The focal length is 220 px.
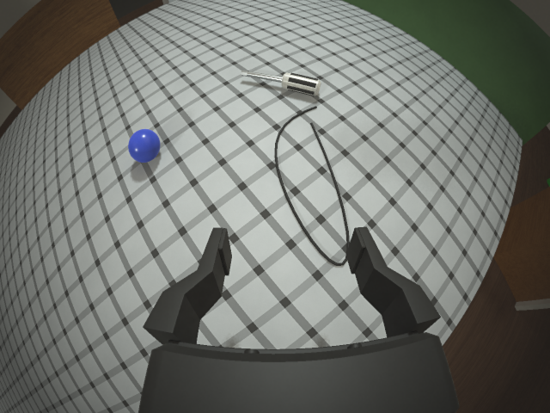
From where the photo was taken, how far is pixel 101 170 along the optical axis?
0.253m

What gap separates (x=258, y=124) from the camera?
10.69 inches

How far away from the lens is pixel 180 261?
213 mm

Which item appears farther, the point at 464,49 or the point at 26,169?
the point at 464,49

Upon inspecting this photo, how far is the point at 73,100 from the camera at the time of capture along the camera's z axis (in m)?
0.325

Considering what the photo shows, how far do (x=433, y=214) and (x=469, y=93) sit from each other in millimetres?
385

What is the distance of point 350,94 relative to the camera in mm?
294

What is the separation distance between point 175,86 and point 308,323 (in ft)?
1.262

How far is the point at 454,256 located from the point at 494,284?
1.299 m

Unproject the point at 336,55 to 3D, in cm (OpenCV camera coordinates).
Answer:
(11.3, -27.7, 33.3)

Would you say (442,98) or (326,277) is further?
(442,98)

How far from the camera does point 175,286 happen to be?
8.5 centimetres

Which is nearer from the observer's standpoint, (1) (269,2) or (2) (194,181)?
(2) (194,181)

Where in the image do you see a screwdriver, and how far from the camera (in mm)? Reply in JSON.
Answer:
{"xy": [290, 82], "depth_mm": 274}

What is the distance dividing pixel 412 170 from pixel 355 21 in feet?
1.472

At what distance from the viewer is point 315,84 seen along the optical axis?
26.7 centimetres

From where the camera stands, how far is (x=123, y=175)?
0.818 feet

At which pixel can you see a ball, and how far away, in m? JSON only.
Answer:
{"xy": [143, 145], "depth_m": 0.221}

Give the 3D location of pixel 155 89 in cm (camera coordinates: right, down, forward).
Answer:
(-20.6, -20.2, 30.7)
